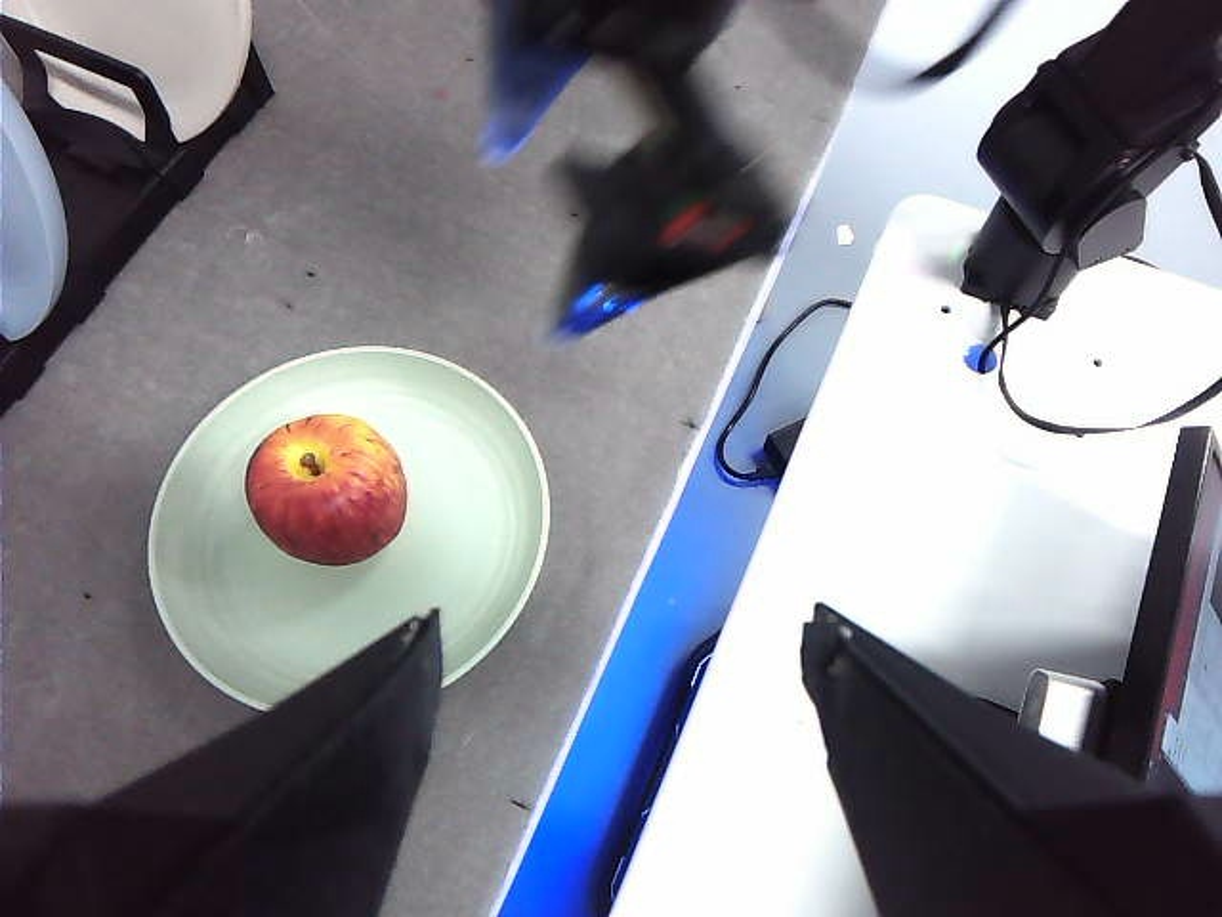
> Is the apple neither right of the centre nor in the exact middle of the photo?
Yes.
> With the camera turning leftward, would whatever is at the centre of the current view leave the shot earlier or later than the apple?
Earlier.
